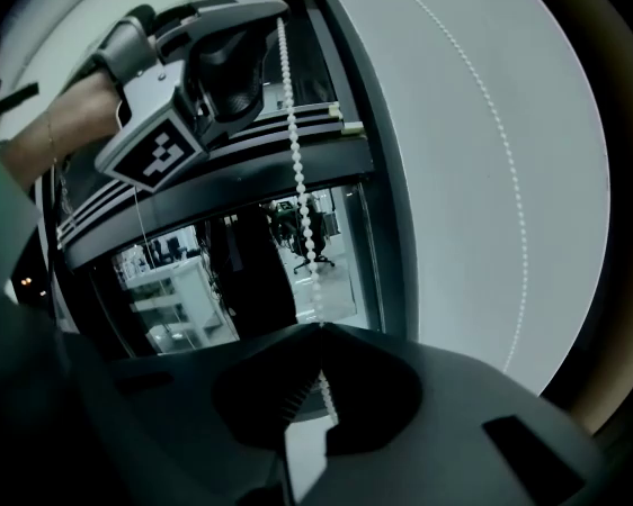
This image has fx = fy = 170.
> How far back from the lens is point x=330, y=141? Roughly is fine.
It's about 25 centimeters away.
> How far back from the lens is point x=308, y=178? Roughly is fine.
It's about 26 centimeters away.
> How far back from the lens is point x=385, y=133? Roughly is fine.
It's about 21 centimeters away.
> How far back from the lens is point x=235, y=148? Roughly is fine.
It's about 22 centimeters away.
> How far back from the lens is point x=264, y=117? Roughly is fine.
It's about 22 centimeters away.
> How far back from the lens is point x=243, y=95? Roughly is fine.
It's about 10 centimeters away.
